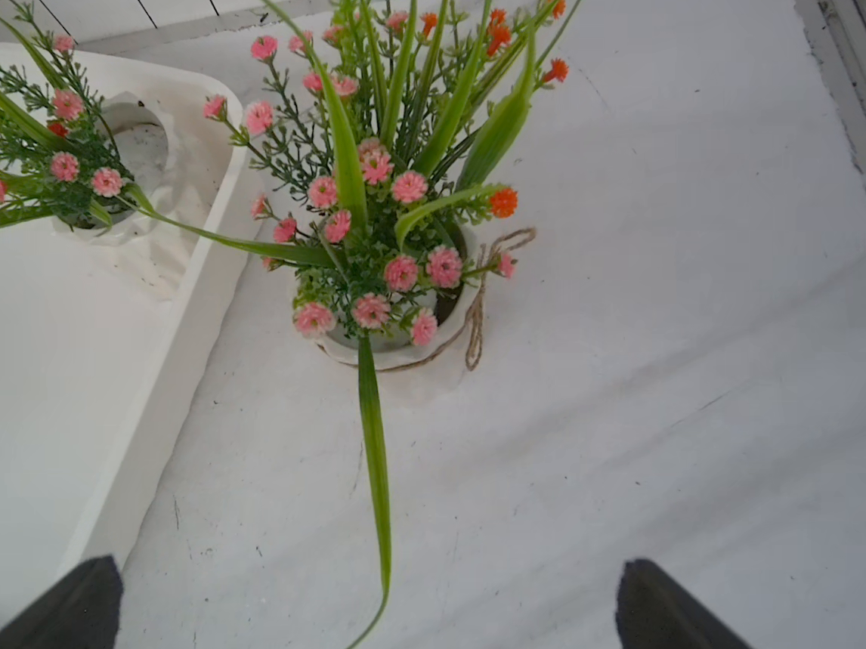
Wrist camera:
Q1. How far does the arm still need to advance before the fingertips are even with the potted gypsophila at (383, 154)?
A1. about 0.096 m

